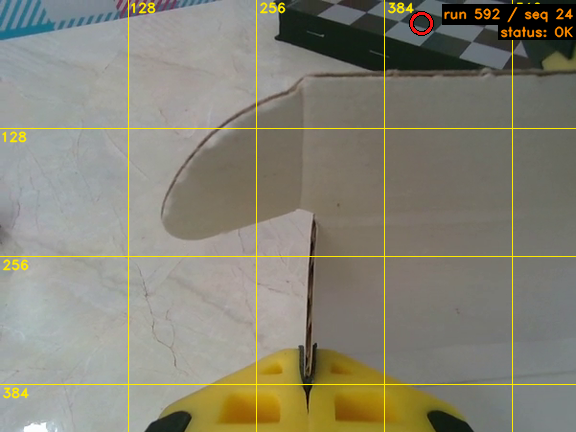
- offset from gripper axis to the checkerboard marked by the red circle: 12.4 cm to the right and 9.6 cm up
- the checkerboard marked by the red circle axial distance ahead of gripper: 38.7 cm
